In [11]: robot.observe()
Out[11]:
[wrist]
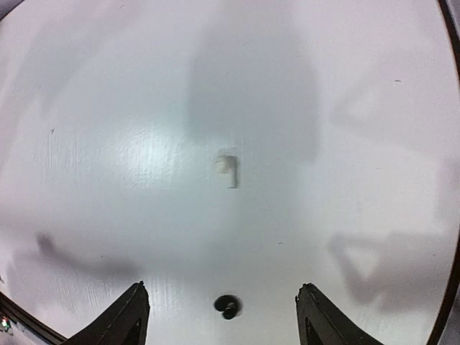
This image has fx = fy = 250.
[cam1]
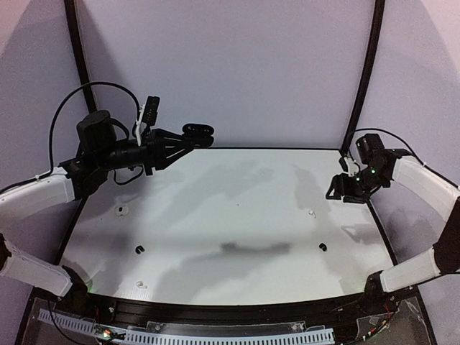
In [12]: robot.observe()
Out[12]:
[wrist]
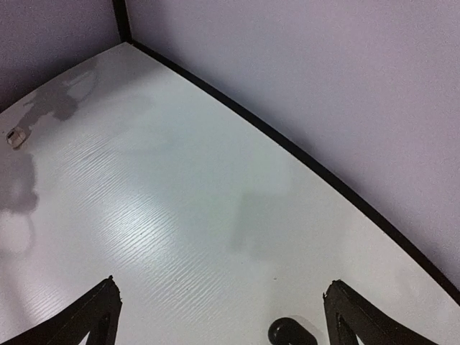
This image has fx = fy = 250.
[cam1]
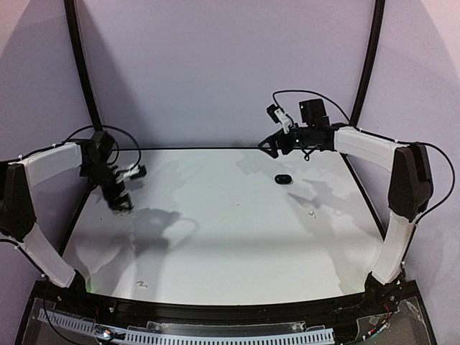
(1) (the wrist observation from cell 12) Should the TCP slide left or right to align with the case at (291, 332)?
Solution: right
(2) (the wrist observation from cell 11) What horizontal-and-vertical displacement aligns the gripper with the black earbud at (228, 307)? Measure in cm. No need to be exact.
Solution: right by 0 centimetres, down by 14 centimetres
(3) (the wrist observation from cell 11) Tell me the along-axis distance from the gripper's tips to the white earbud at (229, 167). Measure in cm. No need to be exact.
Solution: 15 centimetres
